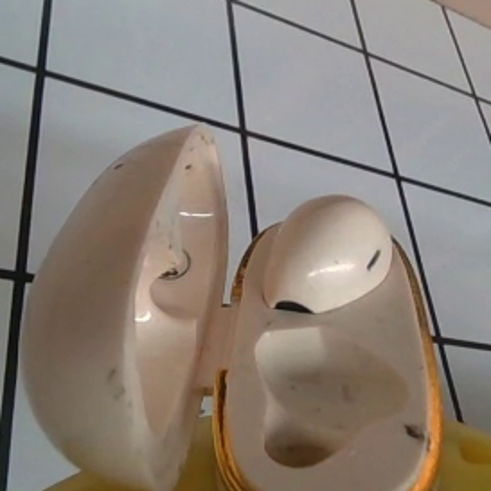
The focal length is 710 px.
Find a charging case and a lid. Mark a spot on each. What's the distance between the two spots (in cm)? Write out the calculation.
Charging case: at (328, 407), depth ≈ 7.5 cm
Lid: at (123, 303), depth ≈ 6.0 cm
Offset in the image plane ≈ 2.2 cm
Depth offset = 7.5 − 6.0 = 1.5 cm
Distance = √(offset in the image plane² + depth offset²) = √(2.2² + 1.5²) = 2.7 cm
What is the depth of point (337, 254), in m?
0.09
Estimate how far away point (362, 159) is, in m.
0.40
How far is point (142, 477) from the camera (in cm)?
6.3
